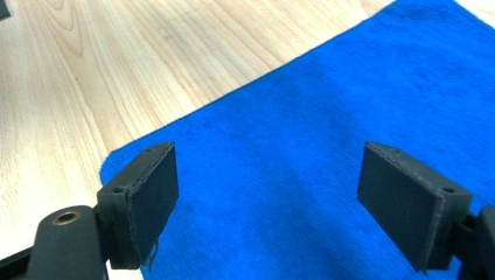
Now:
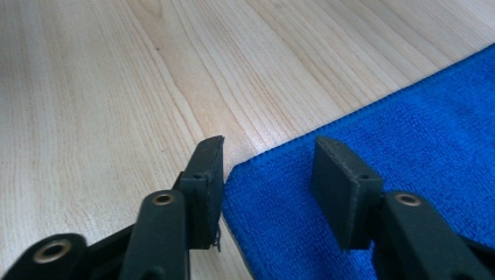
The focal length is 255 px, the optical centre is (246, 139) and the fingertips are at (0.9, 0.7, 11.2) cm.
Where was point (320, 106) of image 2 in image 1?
[182, 106]
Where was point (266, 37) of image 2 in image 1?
[153, 62]
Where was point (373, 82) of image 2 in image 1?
[222, 85]
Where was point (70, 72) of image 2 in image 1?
[13, 102]
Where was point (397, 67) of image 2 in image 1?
[242, 73]
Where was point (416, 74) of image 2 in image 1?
[254, 76]
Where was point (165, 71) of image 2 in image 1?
[80, 94]
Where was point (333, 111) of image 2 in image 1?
[190, 108]
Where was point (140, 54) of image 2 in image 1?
[64, 83]
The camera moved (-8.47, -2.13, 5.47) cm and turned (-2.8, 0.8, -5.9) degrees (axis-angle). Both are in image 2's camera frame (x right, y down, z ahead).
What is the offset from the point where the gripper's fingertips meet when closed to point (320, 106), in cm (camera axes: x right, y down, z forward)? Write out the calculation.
Match in image 1: (182, 106)
Lens distortion: small
With the camera's turn undone = (182, 106) rotated by (2.8, -0.8, 5.9) degrees = (182, 86)
Disparity in x = 182 - 320 = -138 px
Pixels from centre = 182 - 246 = -64 px
Depth = (focal length · move right - pixels from centre · move ahead) / disparity = (255 · (-8.47) - (-64) · 5.47) / (-138) = (-2159.85 - (-350.08)) / (-138) = -1809.77 / (-138) = 13.1 cm
Right of the camera = (x - centre x) · depth / focal length = (320 - 246) · 13.1 / 255 = 3.8 cm
Down from the camera = (y - centre y) · depth / focal length = (106 - 139) · 13.1 / 255 = -1.7 cm
Offset = (right, down, depth) - fingertips = (3.8, -1.7, 13.1) - (0.9, 0.7, 11.2) = (2.9, -2.4, 1.9) cm
Is that point where the fingertips would close? no
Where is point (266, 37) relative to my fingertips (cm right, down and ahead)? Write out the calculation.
Match in image 1: (153, 62)
Lens distortion: small
With the camera's turn undone = (153, 62) rotated by (2.8, -0.8, 5.9) degrees = (157, 38)
Disparity in x = 157 - 266 = -109 px
Pixels from centre = 157 - 246 = -89 px
Depth = (focal length · move right - pixels from centre · move ahead) / disparity = (255 · (-8.47) - (-89) · 5.47) / (-109) = (-2159.85 - (-486.83)) / (-109) = -1673.02 / (-109) = 15.3 cm
Right of the camera = (x - centre x) · depth / focal length = (266 - 246) · 15.3 / 255 = 1.2 cm
Down from the camera = (y - centre y) · depth / focal length = (37 - 139) · 15.3 / 255 = -6.1 cm
Offset = (right, down, depth) - fingertips = (1.2, -6.1, 15.3) - (0.9, 0.7, 11.2) = (0.3, -6.8, 4.1) cm
Is that point where the fingertips would close? no
